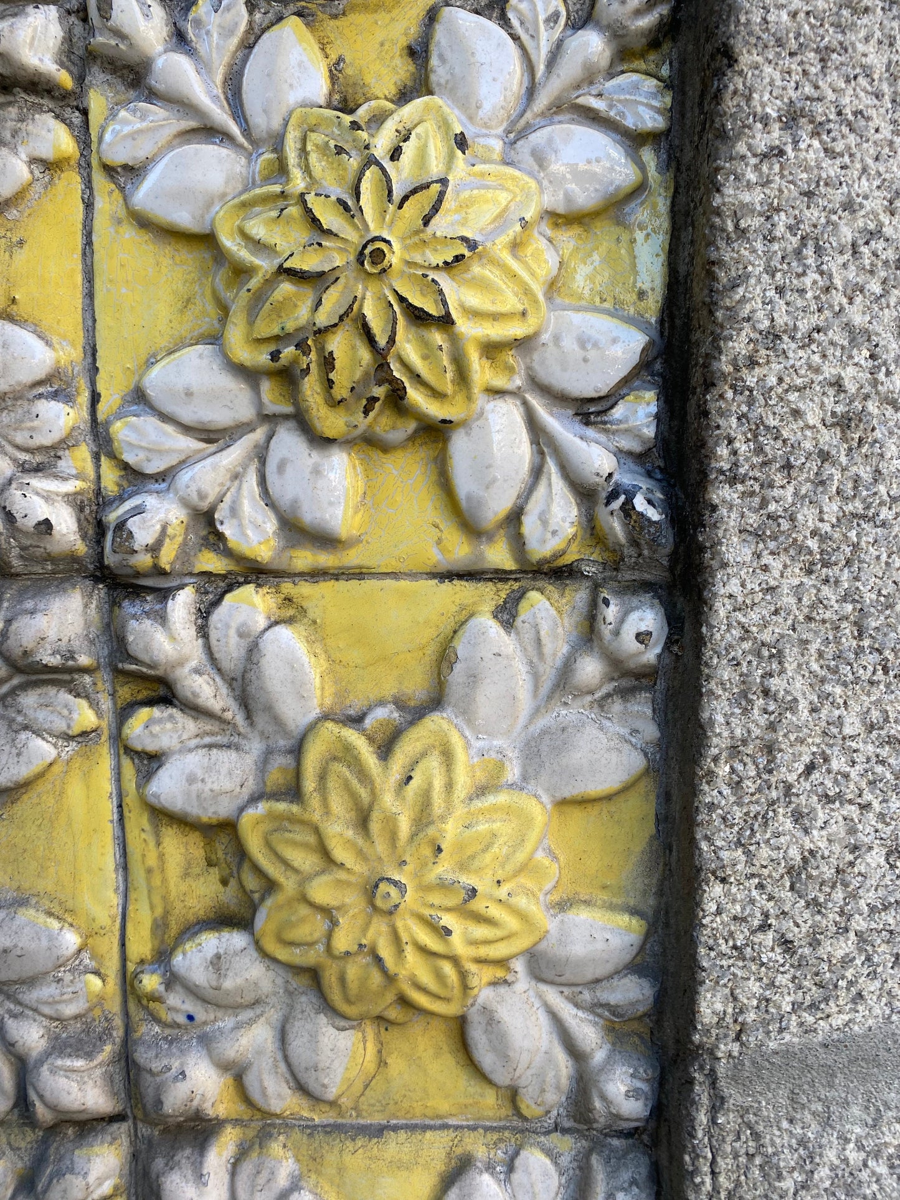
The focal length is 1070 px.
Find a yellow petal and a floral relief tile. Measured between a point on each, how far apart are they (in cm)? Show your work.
Yellow petal: at (430, 772), depth ≈ 28.6 cm
Floral relief tile: at (389, 849), depth ≈ 28.5 cm
Offset across the image ≈ 2.3 cm
Depth offset = 28.6 - 28.5 = 0.1 cm
Distance = √(offset across the image² + depth offset²) = √(2.3² + 0.1²) = 2.3 cm
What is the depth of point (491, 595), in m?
0.29
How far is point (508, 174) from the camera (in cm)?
27.5
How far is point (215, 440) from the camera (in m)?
0.29
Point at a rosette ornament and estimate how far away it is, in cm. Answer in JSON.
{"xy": [384, 269], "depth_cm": 27.2}
